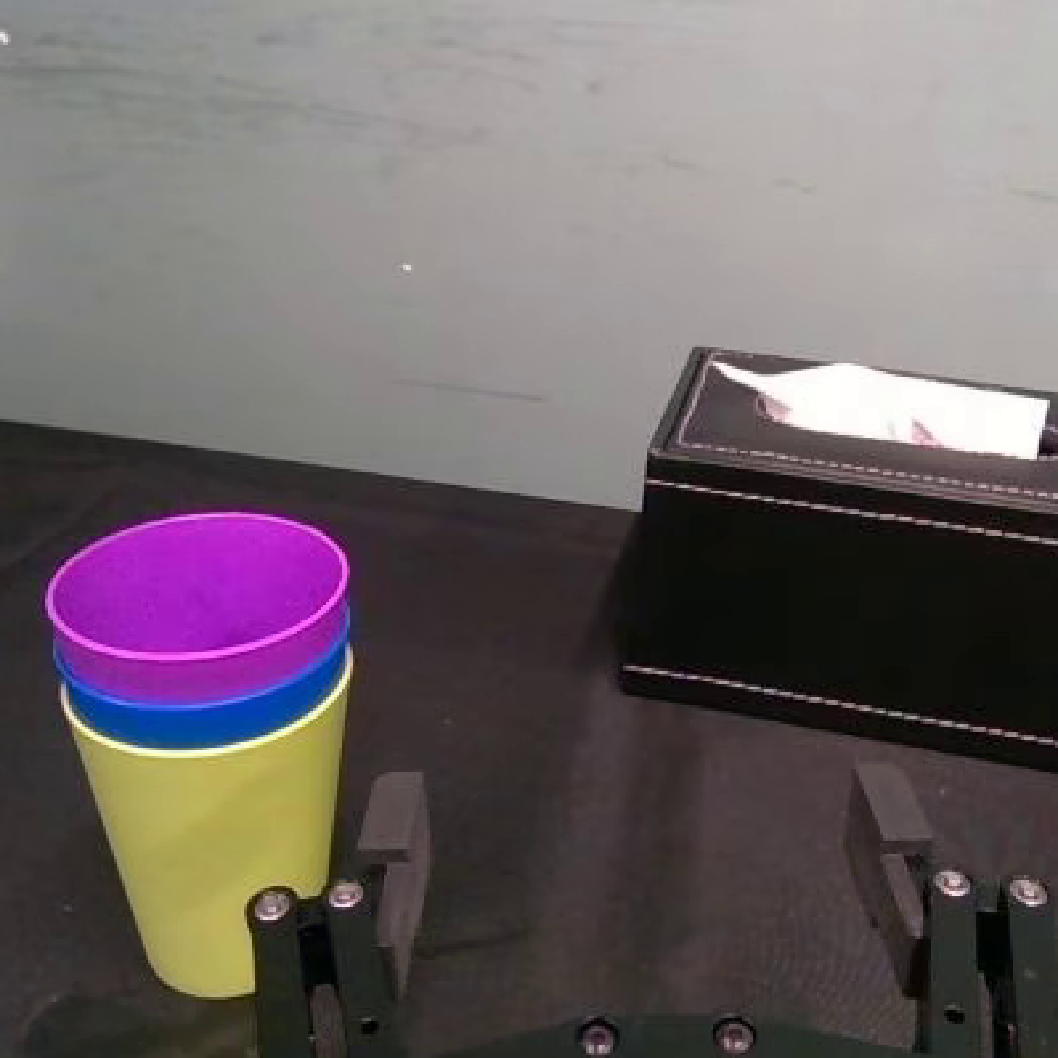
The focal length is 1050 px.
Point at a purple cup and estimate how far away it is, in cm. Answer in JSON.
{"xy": [205, 608], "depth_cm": 26.0}
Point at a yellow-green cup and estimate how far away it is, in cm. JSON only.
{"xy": [218, 823], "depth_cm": 22.2}
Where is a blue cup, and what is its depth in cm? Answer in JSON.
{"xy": [171, 727], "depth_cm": 20.9}
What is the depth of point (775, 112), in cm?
67.4
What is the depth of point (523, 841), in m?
0.309
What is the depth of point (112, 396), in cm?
86.8
